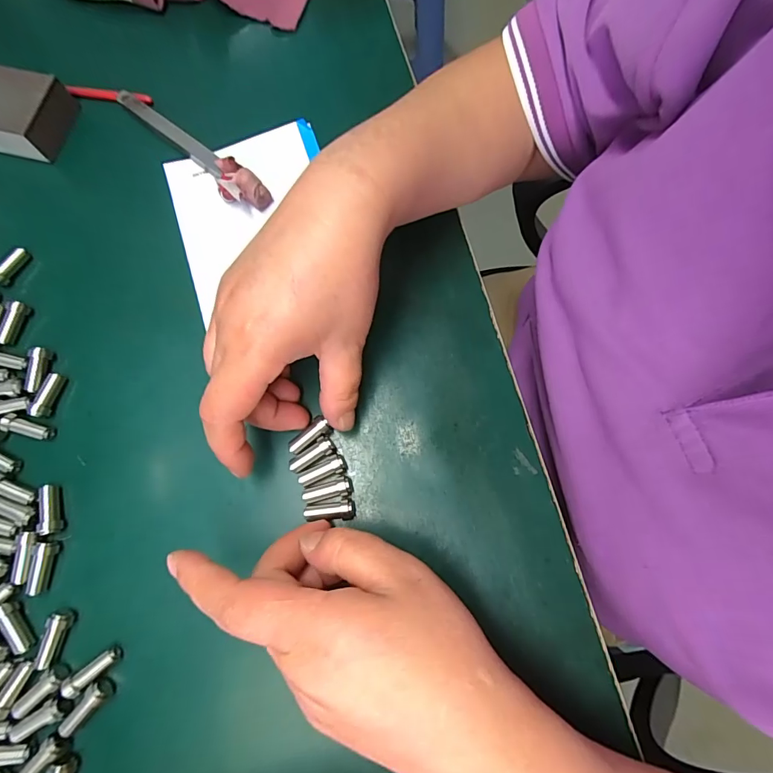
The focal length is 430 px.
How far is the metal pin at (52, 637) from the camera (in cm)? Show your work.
Edge pixels: (66, 610), (38, 671)
Actual size: about 3.4 cm
Apparent size = sqrt((66 - 38)^2 + (671 - 610)^2) = 67 px
Depth = focal length * actual size / apparent size = 430 * 3.4 / 67 = 21.8 cm
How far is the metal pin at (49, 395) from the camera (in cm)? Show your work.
Edge pixels: (58, 373), (35, 418)
Actual size: about 2.9 cm
Apparent size = sqrt((58 - 35)^2 + (418 - 373)^2) = 51 px
Depth = focal length * actual size / apparent size = 430 * 2.9 / 51 = 24.5 cm
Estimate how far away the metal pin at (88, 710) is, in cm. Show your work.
Edge pixels: (111, 679), (58, 734)
Actual size: about 3.8 cm
Apparent size = sqrt((111 - 58)^2 + (734 - 679)^2) = 76 px
Depth = focal length * actual size / apparent size = 430 * 3.8 / 76 = 21.5 cm
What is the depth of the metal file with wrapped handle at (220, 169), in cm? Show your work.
Edge pixels: (128, 91), (262, 212)
Actual size: about 12.4 cm
Apparent size = sqrt((262 - 128)^2 + (212 - 91)^2) = 181 px
Depth = focal length * actual size / apparent size = 430 * 12.4 / 181 = 29.5 cm
